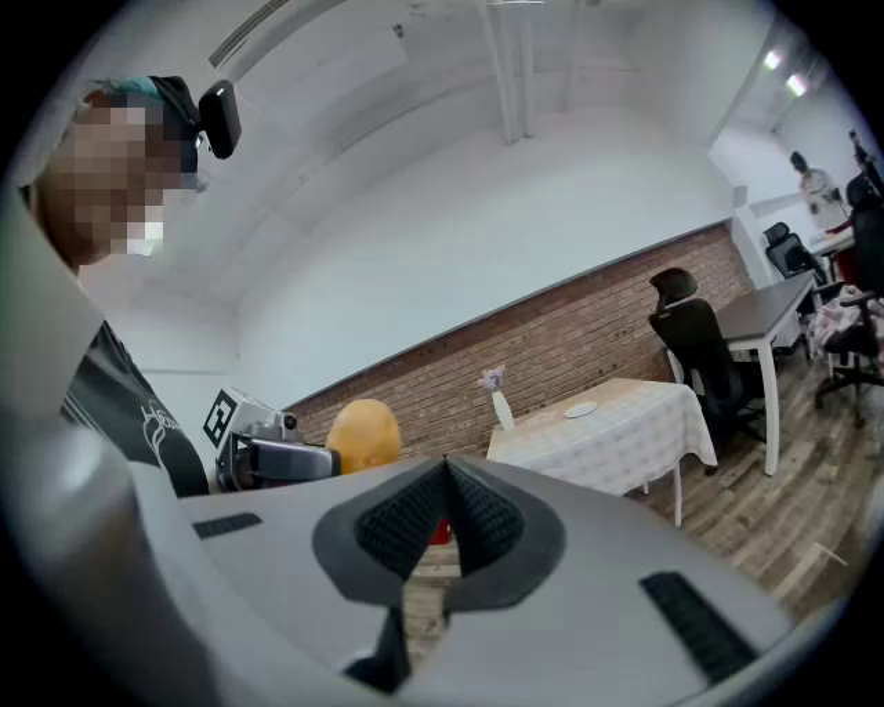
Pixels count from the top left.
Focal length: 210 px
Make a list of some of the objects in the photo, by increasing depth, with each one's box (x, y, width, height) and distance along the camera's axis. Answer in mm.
1. yellow round object: [326, 399, 75, 75]; 152 mm
2. white plate: [564, 402, 34, 16]; 832 mm
3. white flower vase: [492, 391, 23, 40]; 1067 mm

